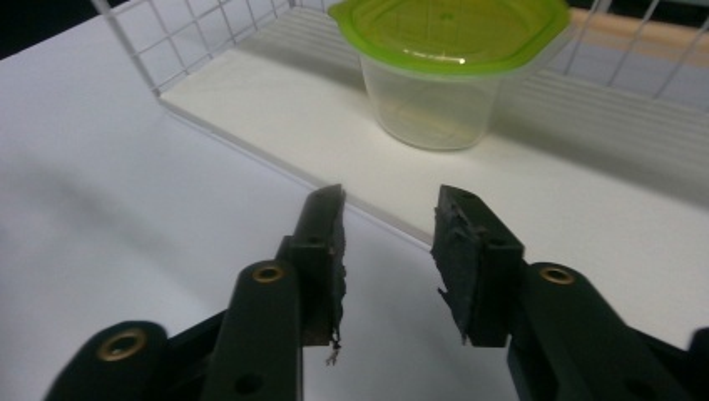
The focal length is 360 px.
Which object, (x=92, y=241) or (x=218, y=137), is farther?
(x=218, y=137)

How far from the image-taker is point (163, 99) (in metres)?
0.26

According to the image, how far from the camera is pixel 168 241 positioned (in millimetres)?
199

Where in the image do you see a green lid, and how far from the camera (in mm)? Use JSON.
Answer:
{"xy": [447, 71], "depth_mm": 146}

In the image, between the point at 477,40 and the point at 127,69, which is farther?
the point at 127,69

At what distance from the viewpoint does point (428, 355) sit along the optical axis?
152 mm

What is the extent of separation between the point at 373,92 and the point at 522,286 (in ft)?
0.48

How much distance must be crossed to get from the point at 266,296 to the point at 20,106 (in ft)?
1.17

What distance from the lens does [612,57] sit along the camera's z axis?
9.36 inches

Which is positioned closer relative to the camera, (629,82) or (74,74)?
(629,82)

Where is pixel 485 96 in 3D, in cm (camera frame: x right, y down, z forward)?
(6.3, -5.0, 17.2)

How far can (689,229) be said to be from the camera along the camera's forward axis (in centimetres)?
16.0

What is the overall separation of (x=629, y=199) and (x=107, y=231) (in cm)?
27.6

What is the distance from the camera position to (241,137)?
226mm

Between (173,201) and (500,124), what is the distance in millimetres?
200

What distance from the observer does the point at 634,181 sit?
0.586ft

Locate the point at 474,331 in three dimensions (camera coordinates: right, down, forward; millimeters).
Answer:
(27, 29, 81)

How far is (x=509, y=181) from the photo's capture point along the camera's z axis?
18.6 cm
